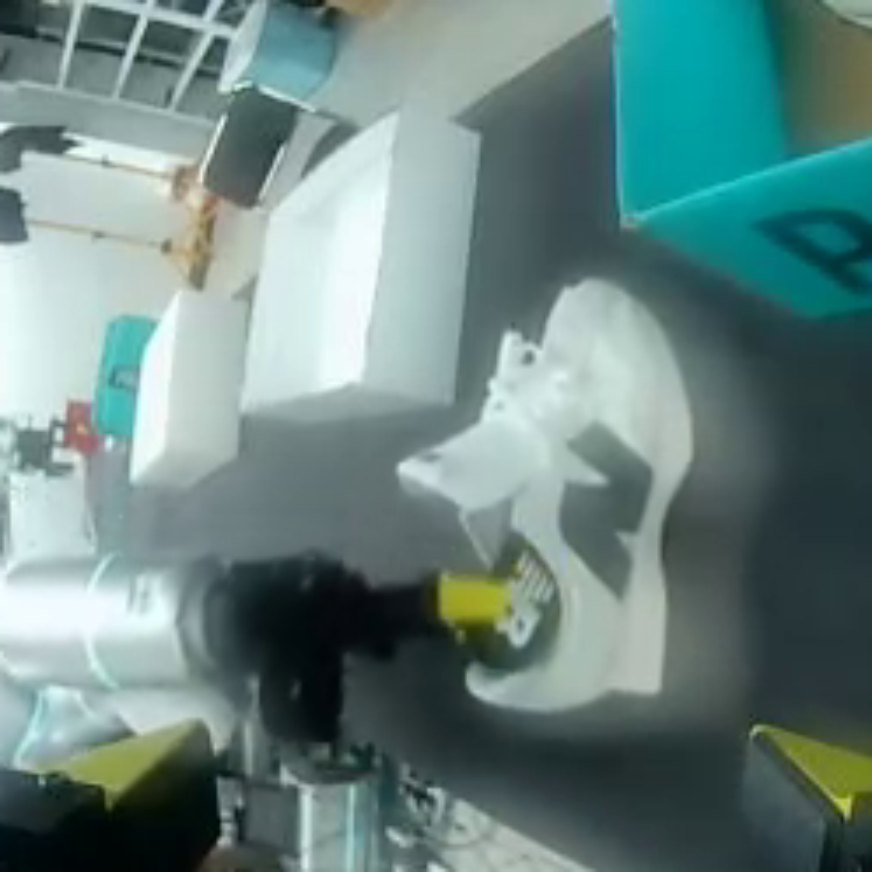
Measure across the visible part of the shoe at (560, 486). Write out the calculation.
Physical size ≈ 24.8 cm
Opposite edges: (512, 337), (626, 691)
Size in pixels = √((626 − 512)² + (691 − 337)²) = 372 px
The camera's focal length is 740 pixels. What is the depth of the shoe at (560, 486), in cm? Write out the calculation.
Distance from the camera = focal length × physical size / size in pixels = 740 × 24.8 / 372 = 49.3 cm
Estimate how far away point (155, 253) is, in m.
4.366
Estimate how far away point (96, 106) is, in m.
4.025
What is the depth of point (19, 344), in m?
3.853
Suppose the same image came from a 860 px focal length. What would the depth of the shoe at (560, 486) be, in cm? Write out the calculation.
Distance from the camera = focal length × physical size / size in pixels = 860 × 24.8 / 372 = 57.3 cm
